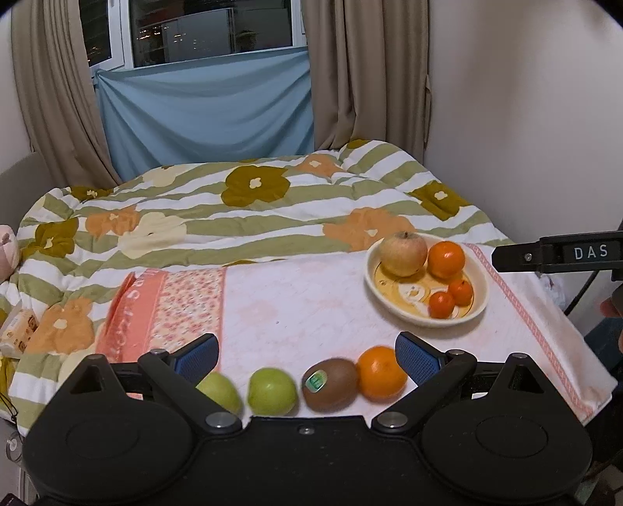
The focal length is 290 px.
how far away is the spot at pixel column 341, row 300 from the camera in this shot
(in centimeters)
The spot at pixel column 341, row 300 sits about 41.1cm away.
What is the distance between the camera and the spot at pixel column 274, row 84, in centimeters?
128.5cm.
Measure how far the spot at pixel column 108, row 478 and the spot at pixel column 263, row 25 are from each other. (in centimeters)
They're about 168.9cm apart.
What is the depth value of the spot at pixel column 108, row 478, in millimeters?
The spot at pixel column 108, row 478 sits about 34mm away.
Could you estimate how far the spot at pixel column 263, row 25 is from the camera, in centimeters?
It's 109.1cm away.
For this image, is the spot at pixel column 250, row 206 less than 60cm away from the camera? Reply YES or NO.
NO
